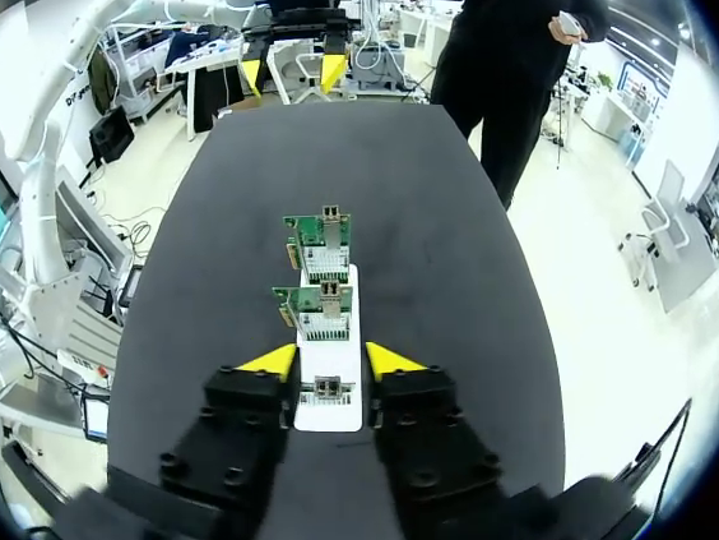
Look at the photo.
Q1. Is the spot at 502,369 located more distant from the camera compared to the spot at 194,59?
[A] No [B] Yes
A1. A

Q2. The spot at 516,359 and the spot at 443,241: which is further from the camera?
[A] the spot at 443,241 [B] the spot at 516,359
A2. A

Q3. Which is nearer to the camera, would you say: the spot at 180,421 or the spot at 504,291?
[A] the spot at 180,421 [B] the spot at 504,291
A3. A

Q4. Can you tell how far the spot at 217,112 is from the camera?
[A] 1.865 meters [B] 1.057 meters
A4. A

